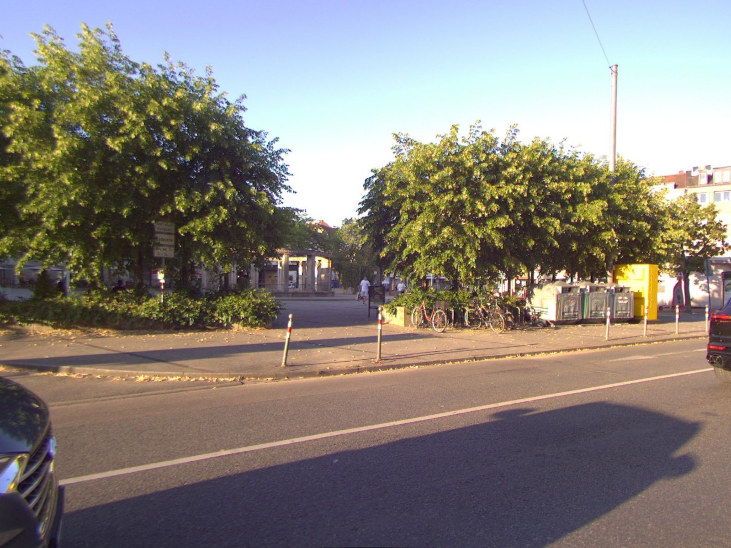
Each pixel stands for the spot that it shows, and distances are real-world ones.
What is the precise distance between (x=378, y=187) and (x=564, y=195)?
7.68 m

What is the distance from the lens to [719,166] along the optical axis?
2645 inches

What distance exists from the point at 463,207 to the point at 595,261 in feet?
24.6

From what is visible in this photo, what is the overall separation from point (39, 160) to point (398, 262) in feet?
35.2

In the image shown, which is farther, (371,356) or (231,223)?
(231,223)

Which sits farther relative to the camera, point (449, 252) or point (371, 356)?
point (449, 252)

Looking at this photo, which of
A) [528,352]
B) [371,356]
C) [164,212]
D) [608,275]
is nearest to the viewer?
[371,356]

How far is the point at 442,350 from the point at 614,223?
12420 millimetres

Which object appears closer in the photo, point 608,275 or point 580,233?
point 580,233

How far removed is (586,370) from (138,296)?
40.5 ft

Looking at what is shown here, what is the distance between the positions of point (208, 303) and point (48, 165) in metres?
5.21

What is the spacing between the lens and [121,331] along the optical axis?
39.5 ft

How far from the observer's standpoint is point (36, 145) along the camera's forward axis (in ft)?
36.7

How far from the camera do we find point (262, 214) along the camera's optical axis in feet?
44.8

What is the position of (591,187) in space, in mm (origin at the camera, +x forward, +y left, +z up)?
(18795, -9453, 3501)

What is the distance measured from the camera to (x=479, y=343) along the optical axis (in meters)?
11.5

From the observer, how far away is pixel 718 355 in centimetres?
647

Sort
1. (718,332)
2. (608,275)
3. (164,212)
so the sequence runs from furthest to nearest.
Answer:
(608,275)
(164,212)
(718,332)

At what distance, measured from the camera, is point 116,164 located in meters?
12.2

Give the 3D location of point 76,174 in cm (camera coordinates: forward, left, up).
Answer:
(1168, 746, 246)

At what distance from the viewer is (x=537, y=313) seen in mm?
16948

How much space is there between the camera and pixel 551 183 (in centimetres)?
1691

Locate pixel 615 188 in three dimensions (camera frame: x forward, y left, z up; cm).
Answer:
(2012, -1122, 370)
